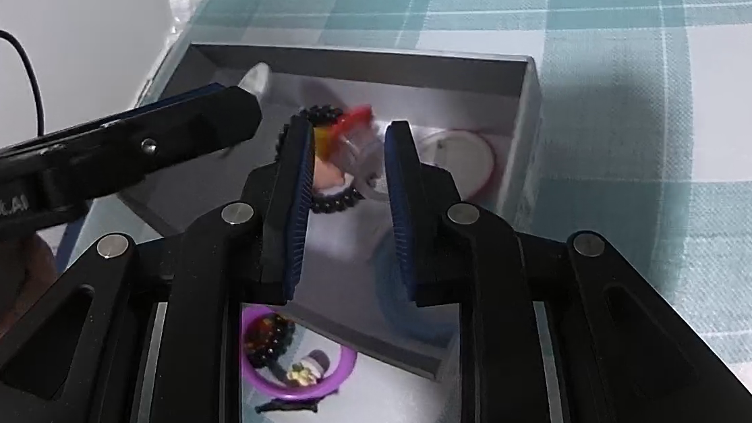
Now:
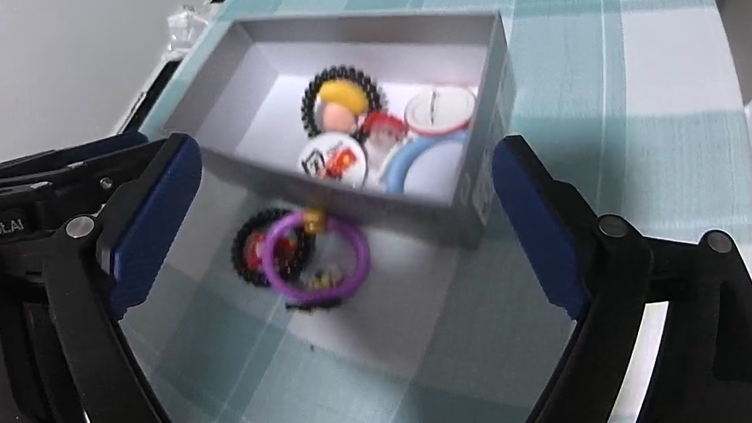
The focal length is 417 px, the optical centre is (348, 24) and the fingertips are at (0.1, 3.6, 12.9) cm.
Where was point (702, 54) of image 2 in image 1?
out of view
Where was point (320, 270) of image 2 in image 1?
[297, 364]
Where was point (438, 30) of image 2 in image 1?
[451, 72]
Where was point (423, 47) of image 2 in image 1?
[432, 90]
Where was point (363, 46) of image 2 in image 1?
[348, 81]
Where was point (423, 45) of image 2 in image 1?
[432, 88]
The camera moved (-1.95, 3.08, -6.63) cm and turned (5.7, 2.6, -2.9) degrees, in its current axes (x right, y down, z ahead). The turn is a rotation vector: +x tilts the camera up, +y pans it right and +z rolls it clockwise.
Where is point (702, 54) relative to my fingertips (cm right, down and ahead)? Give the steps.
Same point in image 1: out of view, so can't triangulate
Estimated depth ≈ 17.0 cm
Right of the camera ≈ 19.9 cm
Down from the camera ≈ 1.7 cm
From the fingertips = (right, down, depth) - fingertips = (19.9, 1.7, 17.0) - (0.1, 3.6, 12.9) = (19.8, -1.9, 4.1) cm
Between the fingers? no
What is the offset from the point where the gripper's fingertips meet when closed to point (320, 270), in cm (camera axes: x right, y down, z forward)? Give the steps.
Same point in image 1: (297, 364)
Lens distortion: too large to triangulate
Estimated depth ≈ 19.0 cm
Right of the camera ≈ -1.4 cm
Down from the camera ≈ 12.8 cm
From the fingertips = (right, down, depth) - fingertips = (-1.4, 12.8, 19.0) - (0.1, 3.6, 12.9) = (-1.5, 9.2, 6.1) cm
Between the fingers? no
